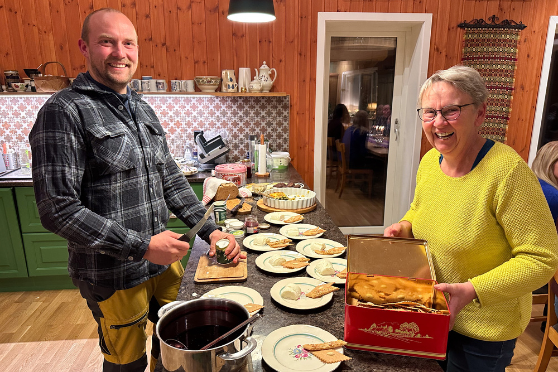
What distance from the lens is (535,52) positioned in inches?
153

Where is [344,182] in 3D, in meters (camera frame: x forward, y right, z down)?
(4.45, 0.78, -0.04)

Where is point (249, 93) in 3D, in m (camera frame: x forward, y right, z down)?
(3.54, -0.28, -0.88)

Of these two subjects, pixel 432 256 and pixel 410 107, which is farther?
pixel 410 107

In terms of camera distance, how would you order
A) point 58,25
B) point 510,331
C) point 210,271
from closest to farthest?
point 510,331
point 210,271
point 58,25

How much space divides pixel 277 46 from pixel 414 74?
1.48 meters

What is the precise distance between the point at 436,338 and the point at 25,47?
4.13 m

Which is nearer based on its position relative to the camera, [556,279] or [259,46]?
[556,279]

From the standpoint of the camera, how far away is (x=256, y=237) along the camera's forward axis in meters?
1.74

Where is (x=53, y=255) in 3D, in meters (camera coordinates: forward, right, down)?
(3.18, -1.94, 0.60)

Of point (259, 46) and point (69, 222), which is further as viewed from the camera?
point (259, 46)

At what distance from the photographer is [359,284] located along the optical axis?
3.45 feet

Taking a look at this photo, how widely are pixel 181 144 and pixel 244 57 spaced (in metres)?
1.09

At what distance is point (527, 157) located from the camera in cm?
410

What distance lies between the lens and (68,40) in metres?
3.50

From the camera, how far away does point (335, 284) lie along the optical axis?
1355mm

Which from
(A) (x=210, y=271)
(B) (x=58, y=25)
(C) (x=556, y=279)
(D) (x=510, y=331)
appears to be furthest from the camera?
(B) (x=58, y=25)

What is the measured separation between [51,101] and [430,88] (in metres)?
1.34

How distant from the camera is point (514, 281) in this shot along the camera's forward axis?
1062mm

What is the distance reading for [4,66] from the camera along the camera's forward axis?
3.47 meters

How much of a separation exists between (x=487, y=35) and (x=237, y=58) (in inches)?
101

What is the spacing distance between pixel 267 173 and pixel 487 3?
2876 mm

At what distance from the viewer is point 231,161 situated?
12.8 ft
